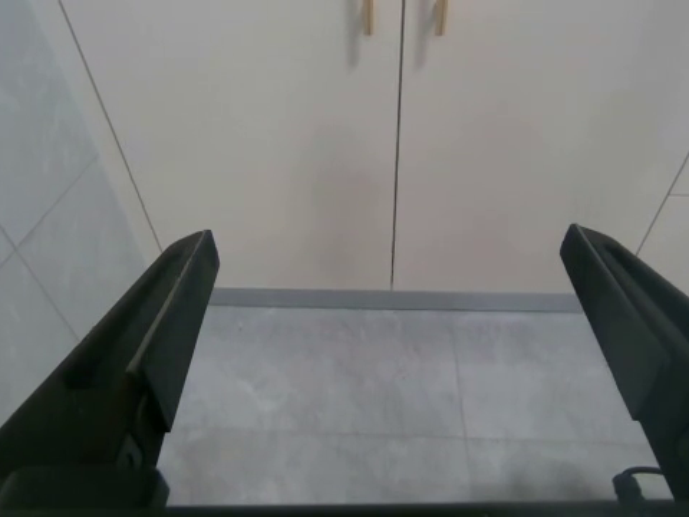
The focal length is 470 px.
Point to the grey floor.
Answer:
(373, 388)

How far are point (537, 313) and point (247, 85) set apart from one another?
28.57 inches

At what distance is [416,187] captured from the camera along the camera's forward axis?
2.372 feet

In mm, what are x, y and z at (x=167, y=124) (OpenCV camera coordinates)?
(-251, -191, 673)

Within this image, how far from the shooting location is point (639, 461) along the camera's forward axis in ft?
2.478

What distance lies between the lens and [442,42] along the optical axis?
22.43 inches

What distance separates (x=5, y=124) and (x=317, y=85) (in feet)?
1.202

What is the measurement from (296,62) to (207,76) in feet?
0.396

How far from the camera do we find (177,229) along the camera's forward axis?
808mm

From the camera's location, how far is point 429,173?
27.74 inches

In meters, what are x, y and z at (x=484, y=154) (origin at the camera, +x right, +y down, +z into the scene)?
(0.203, -0.151, 0.674)

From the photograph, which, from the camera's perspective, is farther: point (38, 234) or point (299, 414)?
point (299, 414)

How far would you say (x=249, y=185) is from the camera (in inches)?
29.07

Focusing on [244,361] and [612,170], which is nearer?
[612,170]

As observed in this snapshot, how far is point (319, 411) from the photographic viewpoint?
848 mm

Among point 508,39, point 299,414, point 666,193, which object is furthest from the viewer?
point 299,414

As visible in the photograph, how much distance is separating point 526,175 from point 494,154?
65mm

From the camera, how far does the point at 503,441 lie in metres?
0.789
